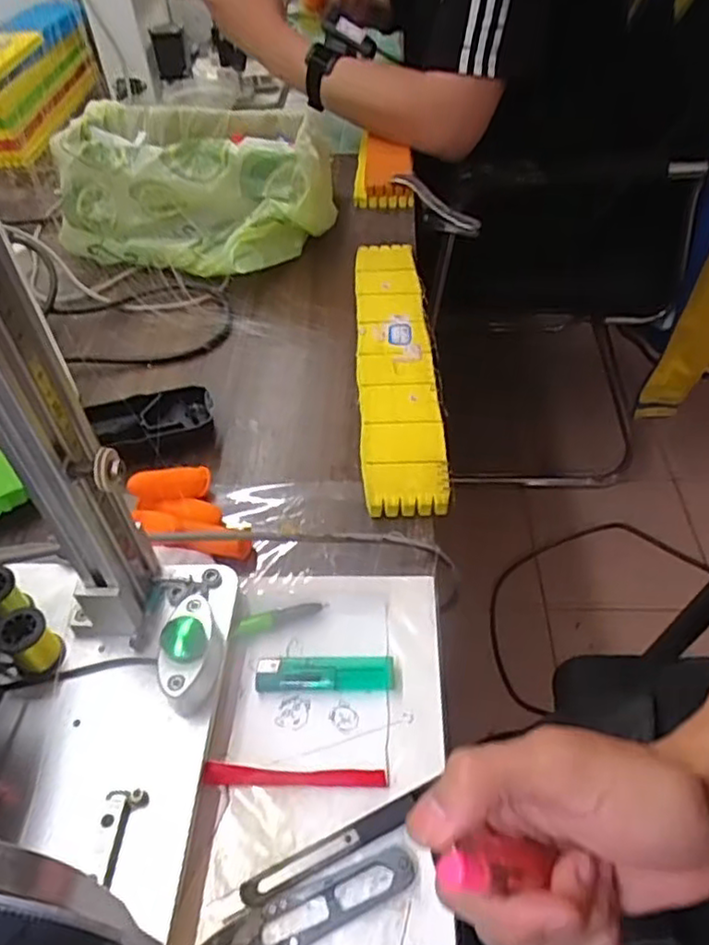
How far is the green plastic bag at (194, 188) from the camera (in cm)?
71.5
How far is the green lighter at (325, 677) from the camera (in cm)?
38.8
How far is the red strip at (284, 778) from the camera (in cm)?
34.5
